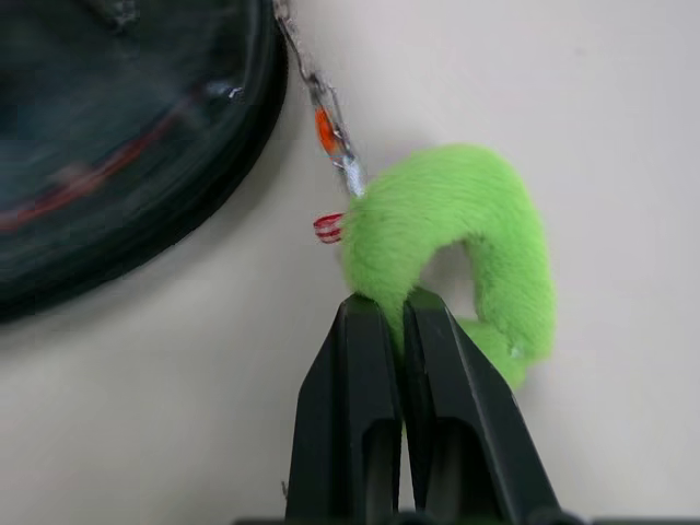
**How far is the point at column 128, row 266 from me, looking through this camera in metres? Leave out the unit.**
0.116

**I'd like to know how much farther the point at column 485, row 286 is than the point at column 433, row 363 from where the camera is. Answer in metres. Leave out the unit.**
0.039

**distance from camera to the point at column 190, row 284 in metres? Leave out the unit.**
0.117

**Which is farther from the spot the photo was taken from, the point at column 517, row 181 or the point at column 377, row 389?**
point at column 517, row 181

**does the point at column 489, row 164 sit further than 0.23 meters away from the lens
Reply YES or NO.**
NO

**What's the 3D distance the point at column 433, row 363 to the point at column 517, row 181 in metres? Leave out the unit.**
0.058

